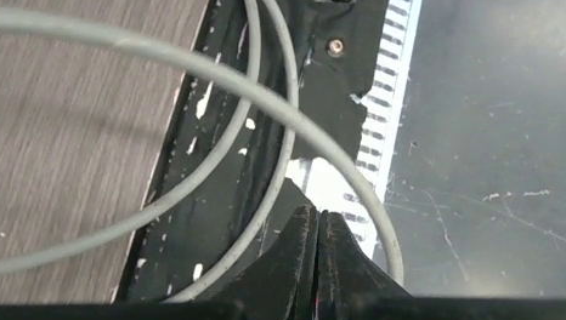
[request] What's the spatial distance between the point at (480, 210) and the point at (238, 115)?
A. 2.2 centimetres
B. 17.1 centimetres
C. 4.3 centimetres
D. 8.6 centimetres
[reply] B
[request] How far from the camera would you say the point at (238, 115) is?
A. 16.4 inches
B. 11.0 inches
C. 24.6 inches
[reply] B
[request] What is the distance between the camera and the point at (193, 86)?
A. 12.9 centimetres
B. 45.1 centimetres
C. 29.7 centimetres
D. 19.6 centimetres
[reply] C
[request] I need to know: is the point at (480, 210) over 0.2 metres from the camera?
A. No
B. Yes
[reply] B
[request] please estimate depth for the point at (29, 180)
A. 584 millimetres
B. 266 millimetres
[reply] B
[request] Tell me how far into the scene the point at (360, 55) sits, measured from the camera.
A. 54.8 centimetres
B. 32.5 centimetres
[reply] B
